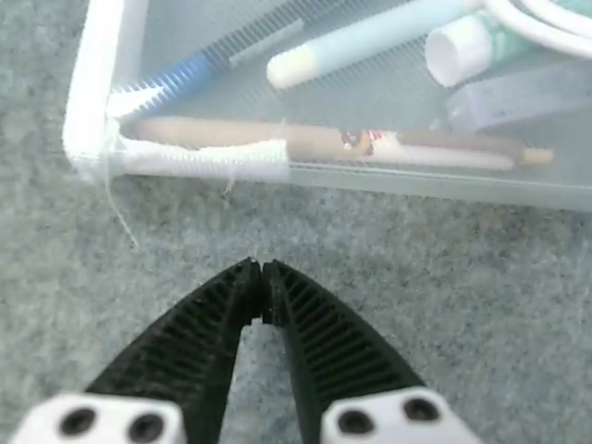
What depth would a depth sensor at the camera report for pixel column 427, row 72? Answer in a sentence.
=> I'd estimate 15.1 cm.
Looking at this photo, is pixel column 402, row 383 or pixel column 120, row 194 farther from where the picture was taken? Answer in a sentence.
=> Pixel column 120, row 194 sits farther back.
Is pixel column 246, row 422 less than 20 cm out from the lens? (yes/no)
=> yes
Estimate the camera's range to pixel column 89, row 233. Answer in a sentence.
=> It's 13.7 cm away.
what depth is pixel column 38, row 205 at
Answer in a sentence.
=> The depth is 13.5 cm.
